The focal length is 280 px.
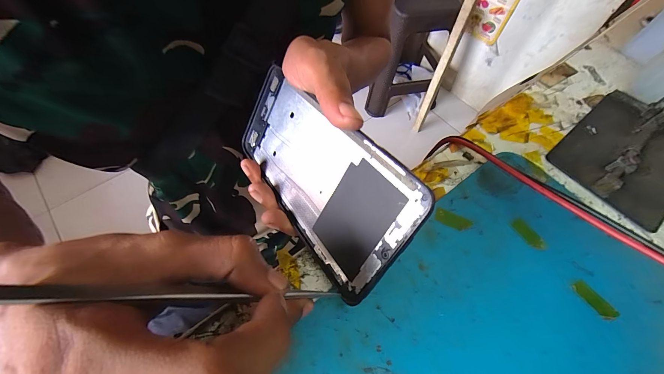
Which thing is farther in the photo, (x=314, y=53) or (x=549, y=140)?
(x=549, y=140)

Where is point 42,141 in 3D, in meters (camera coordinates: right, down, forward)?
(-0.217, -0.034, 0.211)

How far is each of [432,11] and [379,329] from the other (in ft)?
5.323

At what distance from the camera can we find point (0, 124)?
0.190m

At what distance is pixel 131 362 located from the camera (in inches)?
2.70

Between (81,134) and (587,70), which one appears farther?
(587,70)

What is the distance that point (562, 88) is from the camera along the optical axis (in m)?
0.258

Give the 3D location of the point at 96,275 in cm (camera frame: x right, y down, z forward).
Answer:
(-8.4, 3.1, 10.0)

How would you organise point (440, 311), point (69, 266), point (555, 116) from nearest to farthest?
point (69, 266) → point (440, 311) → point (555, 116)

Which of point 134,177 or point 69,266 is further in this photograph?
point 134,177

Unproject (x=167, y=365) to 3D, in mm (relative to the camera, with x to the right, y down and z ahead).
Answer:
(-39, 42, 67)

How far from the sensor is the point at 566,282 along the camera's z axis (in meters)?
0.169

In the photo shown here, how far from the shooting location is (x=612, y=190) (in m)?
0.196

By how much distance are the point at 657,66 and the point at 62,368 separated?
0.413 m

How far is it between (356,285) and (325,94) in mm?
98

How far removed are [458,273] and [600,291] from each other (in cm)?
8.4

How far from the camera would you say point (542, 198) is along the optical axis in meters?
0.191

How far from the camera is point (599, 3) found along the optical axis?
0.986 m

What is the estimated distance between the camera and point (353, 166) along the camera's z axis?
0.148 m

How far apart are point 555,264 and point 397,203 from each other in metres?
0.125

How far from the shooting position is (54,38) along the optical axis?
0.152 metres

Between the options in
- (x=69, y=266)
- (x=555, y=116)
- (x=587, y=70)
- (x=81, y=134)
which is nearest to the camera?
(x=69, y=266)

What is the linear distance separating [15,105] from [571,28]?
1.512 m
